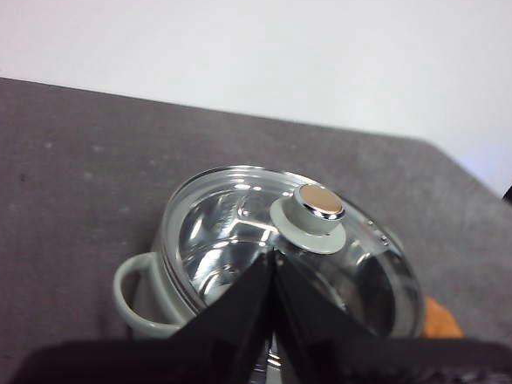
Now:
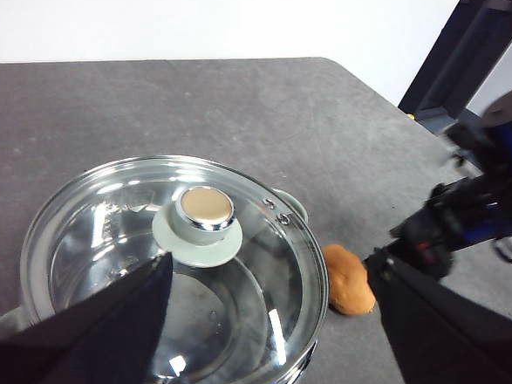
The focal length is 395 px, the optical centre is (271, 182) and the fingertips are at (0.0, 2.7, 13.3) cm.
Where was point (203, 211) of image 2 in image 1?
[317, 202]
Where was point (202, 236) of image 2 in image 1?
[313, 222]
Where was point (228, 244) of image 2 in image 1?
[332, 239]
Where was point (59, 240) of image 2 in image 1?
[195, 214]
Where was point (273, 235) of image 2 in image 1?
[363, 258]
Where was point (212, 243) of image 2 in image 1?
[318, 235]
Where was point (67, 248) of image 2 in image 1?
[196, 228]
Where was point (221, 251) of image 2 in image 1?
[326, 243]
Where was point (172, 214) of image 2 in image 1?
[288, 205]
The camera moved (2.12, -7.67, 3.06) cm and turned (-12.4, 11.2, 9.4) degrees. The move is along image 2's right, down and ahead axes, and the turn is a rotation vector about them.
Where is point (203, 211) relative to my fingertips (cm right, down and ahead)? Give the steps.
Match in image 1: (317, 202)
Lens distortion: small
Corrected for the turn = (317, 202) rotated by (12.4, -11.2, -9.4) degrees = (235, 115)
Shift in y = 115 - 211 = -96 px
Pixels from centre = 115 - 182 = -67 px
Depth = (focal length × move down - pixels from centre × move ahead) / shift = (395 × (-7.67) - (-67) × 3.06) / (-96) = (-3029.65 - (-205.02)) / (-96) = -2824.63 / (-96) = 29.4 cm
Right of the camera = (x - centre x) × depth / focal length = (203 - 271) × 29.4 / 395 = -5.1 cm
Down from the camera = (y - centre y) × depth / focal length = (211 - 182) × 29.4 / 395 = 2.2 cm
From the fingertips = (right, down, depth) - fingertips = (-5.1, 2.2, 29.4) - (0.0, 2.7, 13.3) = (-5.1, -0.5, 16.1) cm
Between the fingers? no
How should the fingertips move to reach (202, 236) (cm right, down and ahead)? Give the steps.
Match in image 1: (313, 222)
Lens distortion: small
Corrected for the turn = (313, 222) rotated by (12.4, -11.2, -9.4) degrees = (235, 135)
Shift in y = 135 - 236 = -101 px
Pixels from centre = 135 - 182 = -47 px
Depth = (focal length × move down - pixels from centre × move ahead) / shift = (395 × (-7.67) - (-47) × 3.06) / (-101) = (-3029.65 - (-143.82)) / (-101) = -2885.83 / (-101) = 28.6 cm
Right of the camera = (x - centre x) × depth / focal length = (202 - 271) × 28.6 / 395 = -5.0 cm
Down from the camera = (y - centre y) × depth / focal length = (236 - 182) × 28.6 / 395 = 3.9 cm
From the fingertips = (right, down, depth) - fingertips = (-5.0, 3.9, 28.6) - (0.0, 2.7, 13.3) = (-5.0, 1.2, 15.3) cm
Between the fingers? no
